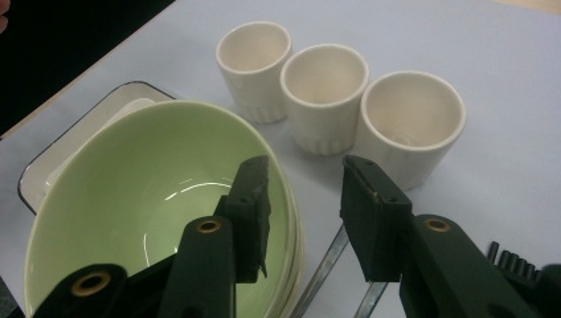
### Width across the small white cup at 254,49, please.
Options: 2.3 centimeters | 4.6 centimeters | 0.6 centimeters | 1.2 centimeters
4.6 centimeters

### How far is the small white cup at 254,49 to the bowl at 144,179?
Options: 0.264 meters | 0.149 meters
0.149 meters

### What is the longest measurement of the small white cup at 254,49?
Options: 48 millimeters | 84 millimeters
84 millimeters

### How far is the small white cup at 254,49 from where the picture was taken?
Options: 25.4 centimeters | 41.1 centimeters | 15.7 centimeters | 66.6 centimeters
25.4 centimeters

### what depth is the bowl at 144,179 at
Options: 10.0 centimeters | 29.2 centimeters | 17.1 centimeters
17.1 centimeters

